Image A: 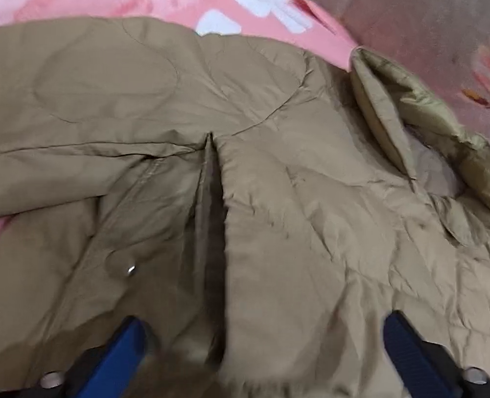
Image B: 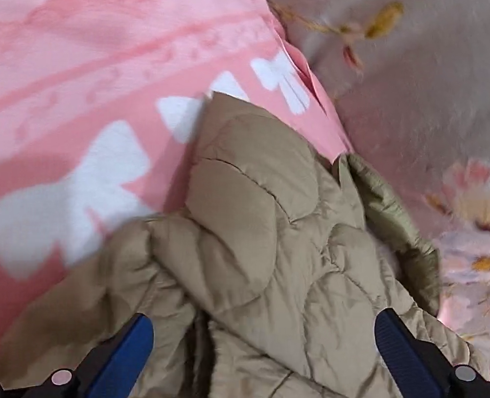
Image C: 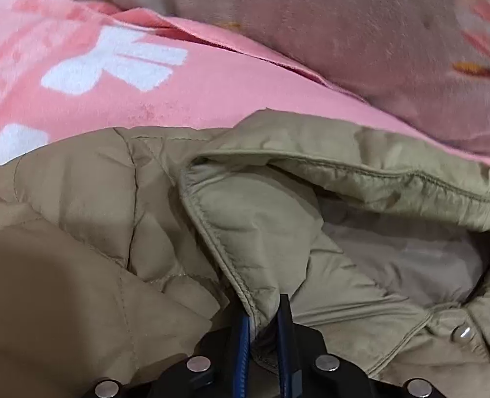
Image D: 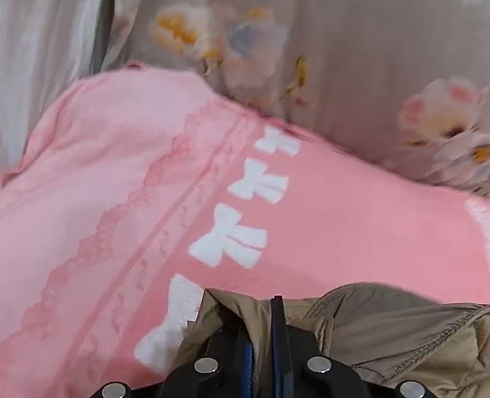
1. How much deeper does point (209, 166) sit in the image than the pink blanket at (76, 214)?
142mm
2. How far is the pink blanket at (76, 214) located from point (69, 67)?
316mm
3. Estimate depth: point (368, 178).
616mm
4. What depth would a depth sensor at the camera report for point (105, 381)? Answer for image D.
214mm
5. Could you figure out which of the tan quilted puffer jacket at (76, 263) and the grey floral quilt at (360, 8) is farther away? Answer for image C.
the grey floral quilt
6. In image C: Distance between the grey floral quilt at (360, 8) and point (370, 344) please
239mm
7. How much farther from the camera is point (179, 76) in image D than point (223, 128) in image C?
424mm
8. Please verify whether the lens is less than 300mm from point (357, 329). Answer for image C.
yes
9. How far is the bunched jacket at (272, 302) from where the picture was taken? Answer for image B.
152mm
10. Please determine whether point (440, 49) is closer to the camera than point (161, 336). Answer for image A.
no
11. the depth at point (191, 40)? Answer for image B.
243mm
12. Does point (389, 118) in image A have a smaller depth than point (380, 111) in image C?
yes
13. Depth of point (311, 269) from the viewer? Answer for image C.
127mm
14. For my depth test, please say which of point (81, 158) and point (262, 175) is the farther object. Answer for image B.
point (262, 175)
